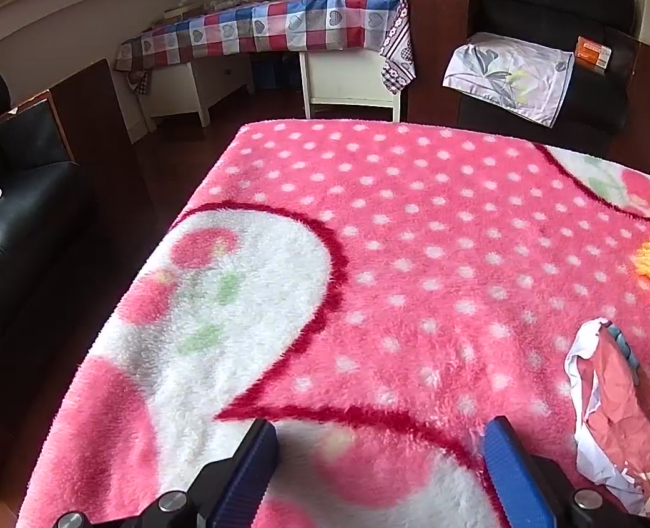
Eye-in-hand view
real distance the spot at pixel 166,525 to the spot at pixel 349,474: 6cm.
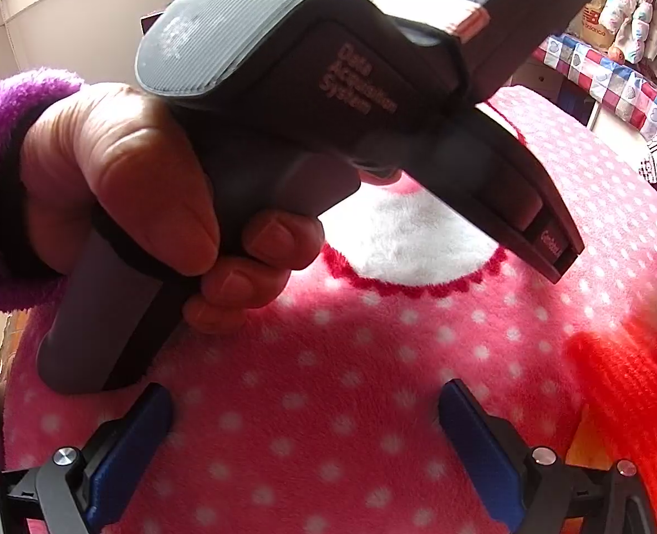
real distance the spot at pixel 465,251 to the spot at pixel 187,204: 14cm.
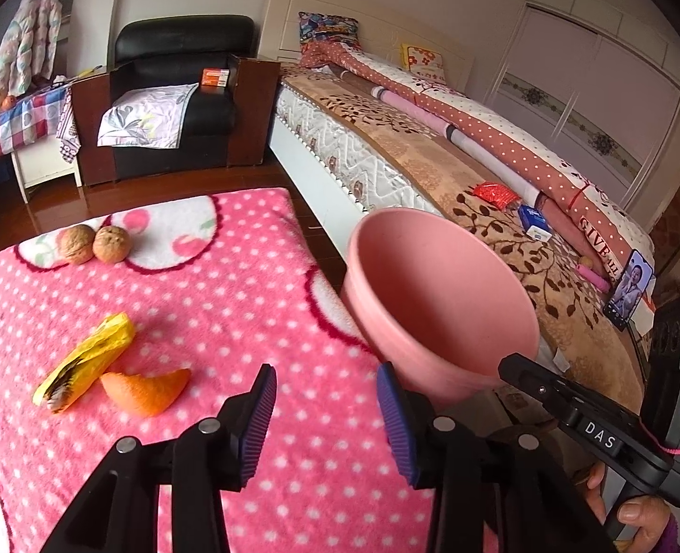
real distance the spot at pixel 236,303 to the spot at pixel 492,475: 20cm.
